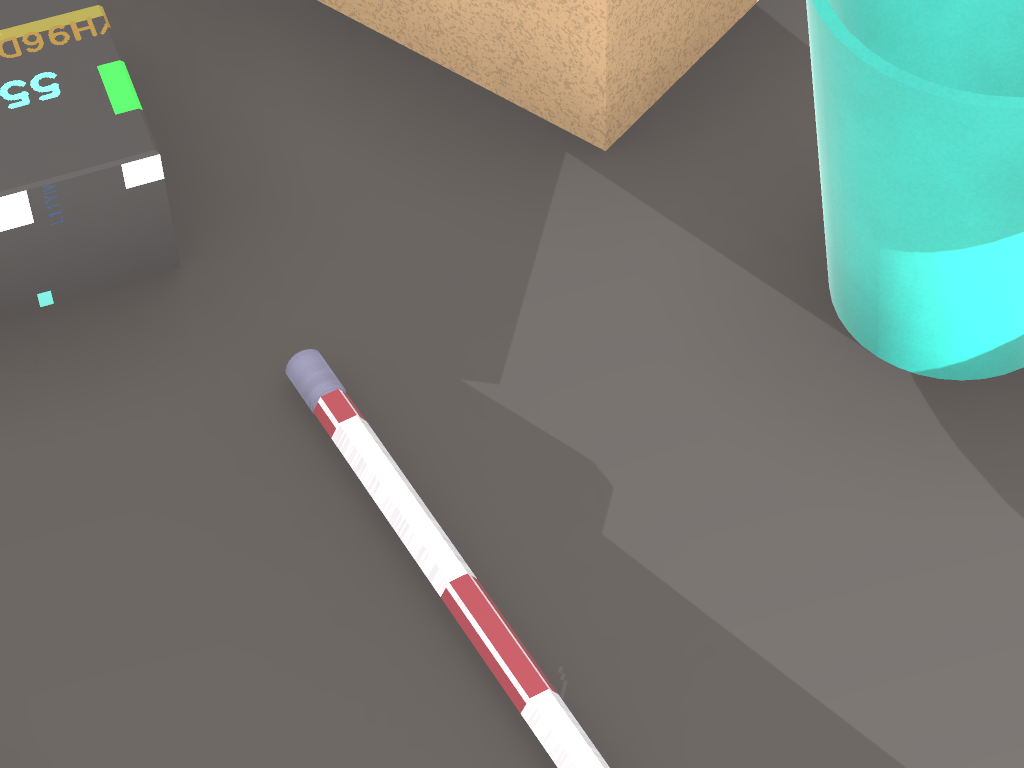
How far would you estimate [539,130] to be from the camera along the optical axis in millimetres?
598

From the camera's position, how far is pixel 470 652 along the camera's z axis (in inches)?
19.98

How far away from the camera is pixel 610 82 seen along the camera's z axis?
0.577 m

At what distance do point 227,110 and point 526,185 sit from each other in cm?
7.4

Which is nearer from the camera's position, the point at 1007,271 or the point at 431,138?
the point at 1007,271

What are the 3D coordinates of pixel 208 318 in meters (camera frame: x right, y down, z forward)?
(-0.066, -0.014, 0.564)

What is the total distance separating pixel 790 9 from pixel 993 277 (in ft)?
0.425

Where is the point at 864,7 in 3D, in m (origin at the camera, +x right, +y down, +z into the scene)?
(0.072, -0.077, 0.531)

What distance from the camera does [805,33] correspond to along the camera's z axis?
616 millimetres

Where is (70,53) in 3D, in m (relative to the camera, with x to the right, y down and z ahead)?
(-0.096, -0.072, 0.563)

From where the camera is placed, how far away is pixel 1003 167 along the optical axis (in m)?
0.485

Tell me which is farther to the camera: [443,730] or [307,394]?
[307,394]

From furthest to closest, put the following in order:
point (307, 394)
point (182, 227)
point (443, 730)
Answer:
point (182, 227), point (307, 394), point (443, 730)

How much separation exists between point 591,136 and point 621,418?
0.080 m

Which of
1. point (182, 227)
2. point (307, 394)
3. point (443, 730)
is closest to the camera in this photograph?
point (443, 730)

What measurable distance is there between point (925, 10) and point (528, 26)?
9.1 cm

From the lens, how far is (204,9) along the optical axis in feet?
2.055

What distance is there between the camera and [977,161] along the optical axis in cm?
48.4

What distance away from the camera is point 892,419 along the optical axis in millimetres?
542

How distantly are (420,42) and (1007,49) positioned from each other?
0.141 metres

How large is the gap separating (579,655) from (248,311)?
0.376 feet

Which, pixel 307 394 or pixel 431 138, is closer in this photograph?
pixel 307 394

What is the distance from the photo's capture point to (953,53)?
55.0cm
